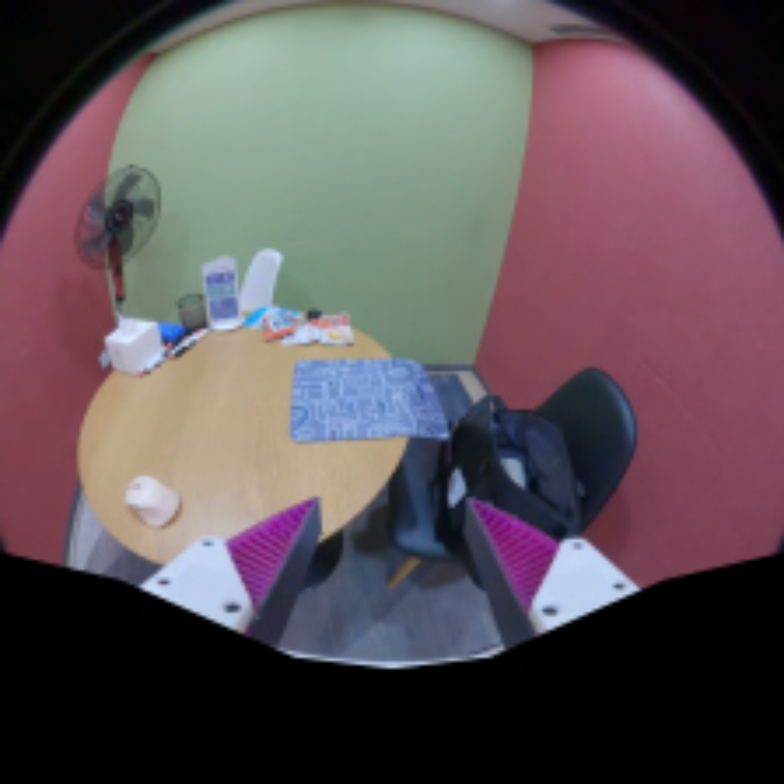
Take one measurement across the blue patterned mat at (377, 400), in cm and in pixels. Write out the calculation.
Actual size: about 29.9 cm
Edges: (292, 400), (439, 400)
Size in pixels = 439 - 292 = 147 px
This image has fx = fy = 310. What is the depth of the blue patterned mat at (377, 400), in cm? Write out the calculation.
Depth = focal length * actual size / size in pixels = 310 * 29.9 / 147 = 63.1 cm
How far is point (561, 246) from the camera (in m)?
1.145
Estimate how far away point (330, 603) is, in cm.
86.6
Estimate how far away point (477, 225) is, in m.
1.474
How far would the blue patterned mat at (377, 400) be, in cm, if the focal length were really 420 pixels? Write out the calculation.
Depth = focal length * actual size / size in pixels = 420 * 29.9 / 147 = 85.4 cm
